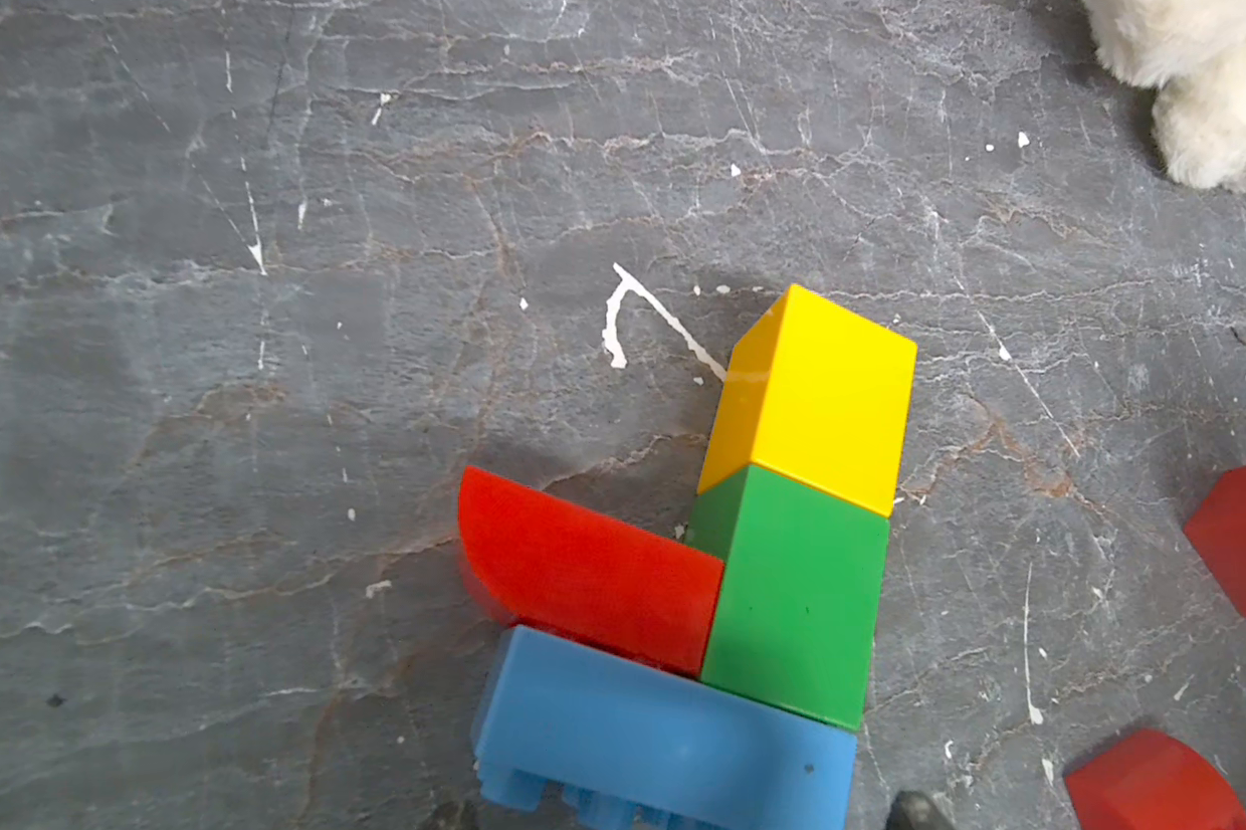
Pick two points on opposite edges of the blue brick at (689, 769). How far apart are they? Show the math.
Physical span ≈ 6.5 cm
Edge pixels: (483, 706), (845, 817)
Span in the image = √((845 − 483)² + (817 − 706)²) = 379 px
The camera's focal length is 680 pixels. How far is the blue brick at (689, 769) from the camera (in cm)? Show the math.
Distance from the camera = focal length × physical span / span in the image = 680 × 6.5 / 379 = 11.7 cm
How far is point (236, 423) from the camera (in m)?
0.129
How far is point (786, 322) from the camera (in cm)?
13.7
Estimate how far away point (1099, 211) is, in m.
0.230
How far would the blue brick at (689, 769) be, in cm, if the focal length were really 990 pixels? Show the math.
Distance from the camera = focal length × physical span / span in the image = 990 × 6.5 / 379 = 17.0 cm
